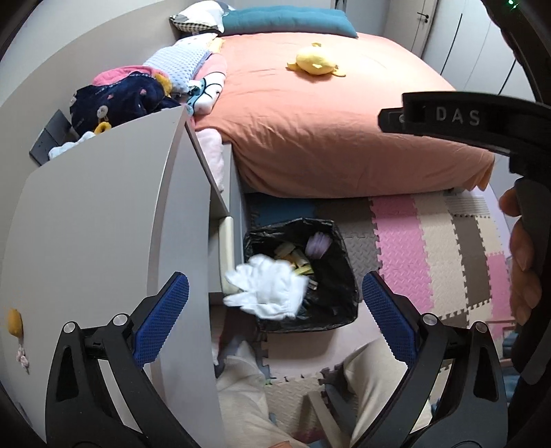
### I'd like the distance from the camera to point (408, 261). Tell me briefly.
The depth of point (408, 261) is 88.2 centimeters.

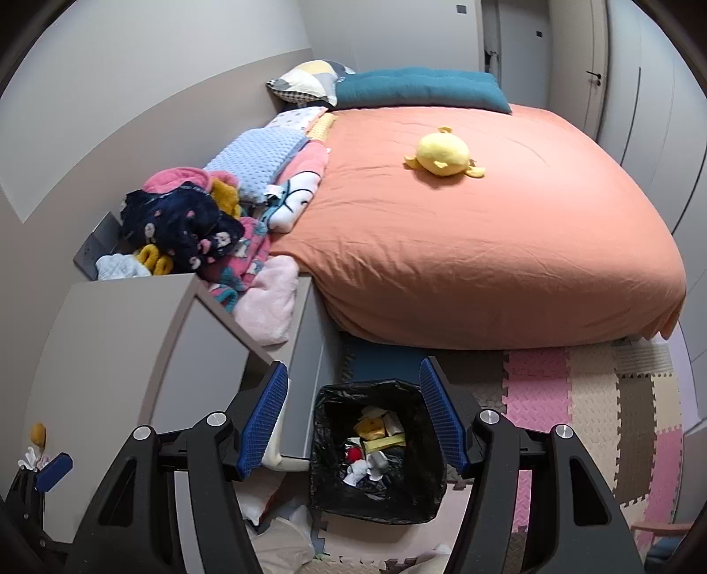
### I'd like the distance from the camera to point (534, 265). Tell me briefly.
The depth of point (534, 265) is 58.6 centimeters.

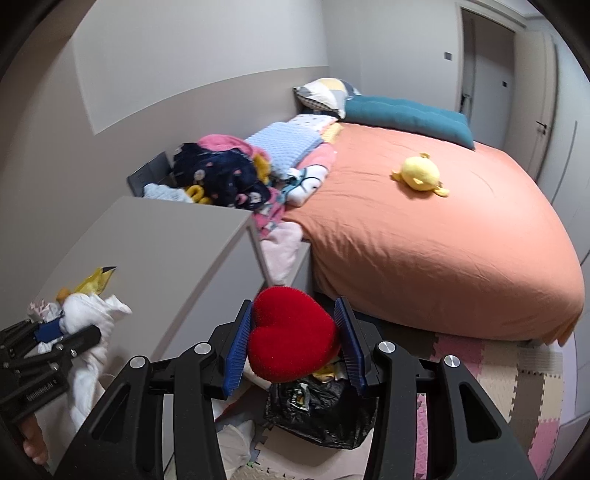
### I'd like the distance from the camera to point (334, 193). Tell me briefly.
The depth of point (334, 193) is 87.0 centimeters.

